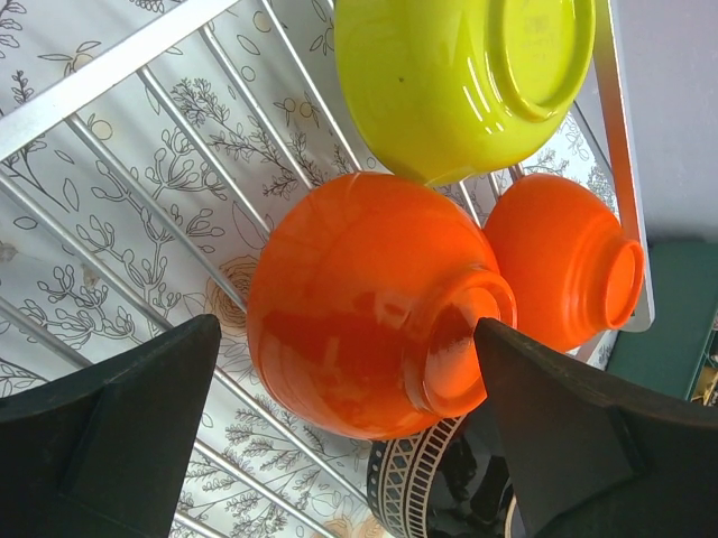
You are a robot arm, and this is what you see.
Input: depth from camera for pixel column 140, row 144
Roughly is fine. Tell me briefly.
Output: Roughly 0.17 m from the viewpoint.
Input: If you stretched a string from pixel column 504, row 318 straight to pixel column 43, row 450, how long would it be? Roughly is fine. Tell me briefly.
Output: Approximately 0.14 m.
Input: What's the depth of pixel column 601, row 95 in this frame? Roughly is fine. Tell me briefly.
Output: Maybe 0.20 m.
